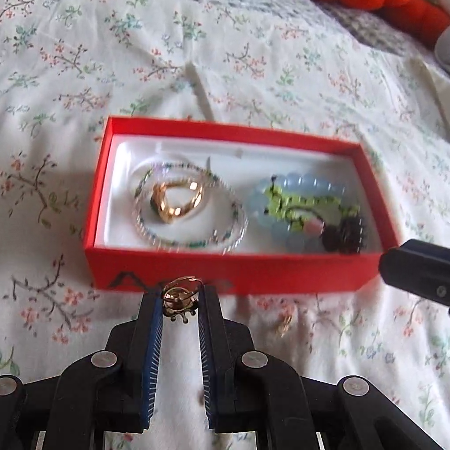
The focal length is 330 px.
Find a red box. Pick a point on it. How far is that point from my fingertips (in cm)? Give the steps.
Where the fingertips would meet: at (183, 292), depth: about 13.1 cm
Red box: at (118, 269), depth: about 16.1 cm
Ahead = object depth - fingertip depth = 16.1 - 13.1 = 3.0 cm
Right of the fingertips: about -3.3 cm
Down from the fingertips: about -0.3 cm
Distance = sqrt(ahead^2 + right^2 + down^2) = sqrt(3.0^2 + (-3.3)^2 + (-0.3)^2) = 4.5 cm
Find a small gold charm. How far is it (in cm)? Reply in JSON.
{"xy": [179, 293], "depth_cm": 12.3}
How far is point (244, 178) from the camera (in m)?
0.205
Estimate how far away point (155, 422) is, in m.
0.147
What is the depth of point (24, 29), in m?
0.330
